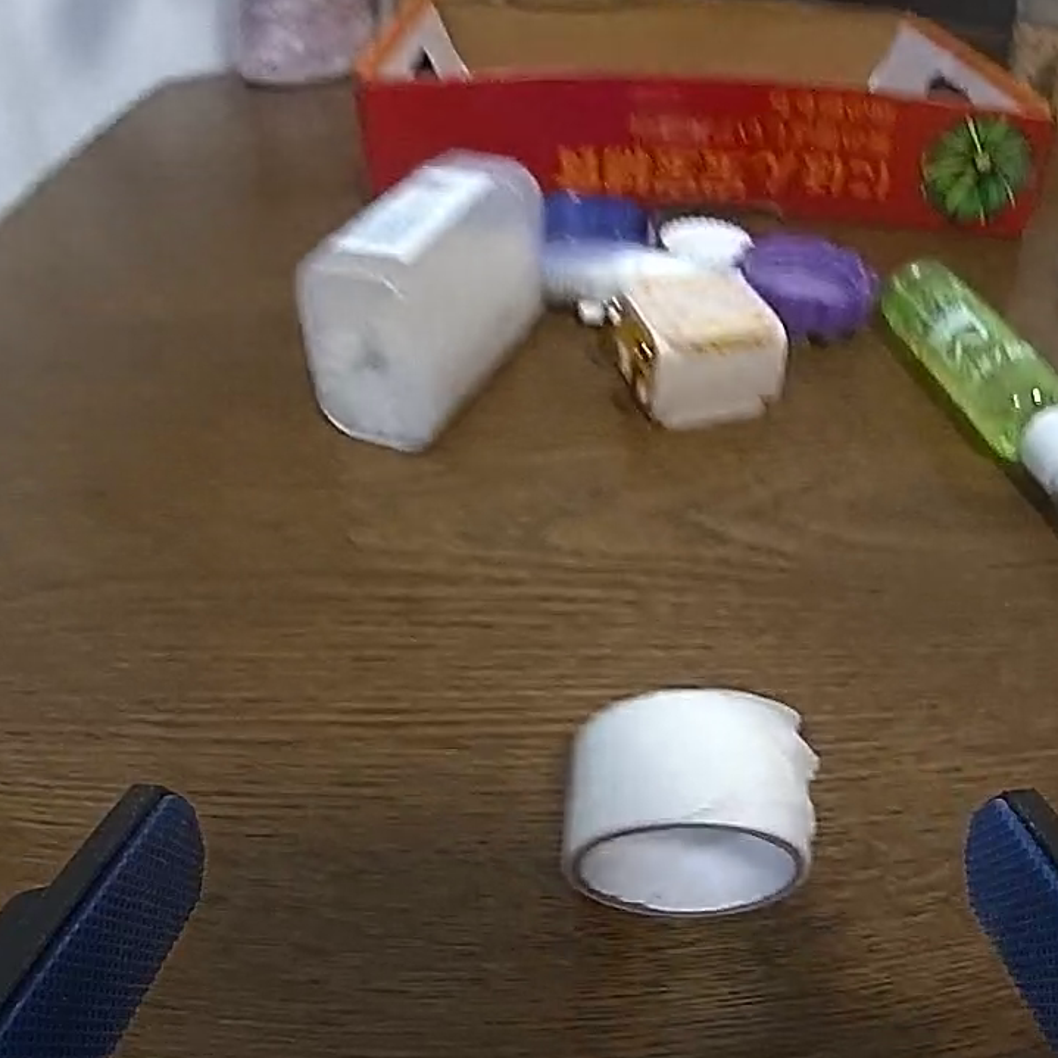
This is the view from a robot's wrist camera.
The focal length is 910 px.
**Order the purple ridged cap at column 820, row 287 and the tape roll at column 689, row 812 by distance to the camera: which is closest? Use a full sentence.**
Between the purple ridged cap at column 820, row 287 and the tape roll at column 689, row 812, the one closer to the camera is the tape roll.

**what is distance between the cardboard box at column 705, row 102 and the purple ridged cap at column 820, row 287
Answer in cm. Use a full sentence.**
The straight-line distance between the cardboard box at column 705, row 102 and the purple ridged cap at column 820, row 287 is 11.0 cm.

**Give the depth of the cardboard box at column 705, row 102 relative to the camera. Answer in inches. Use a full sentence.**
The cardboard box at column 705, row 102 has a depth from the camera of 13.9 in.

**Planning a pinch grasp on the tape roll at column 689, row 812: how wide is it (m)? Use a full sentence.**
Measured across, the tape roll at column 689, row 812 comes to 0.042 m.

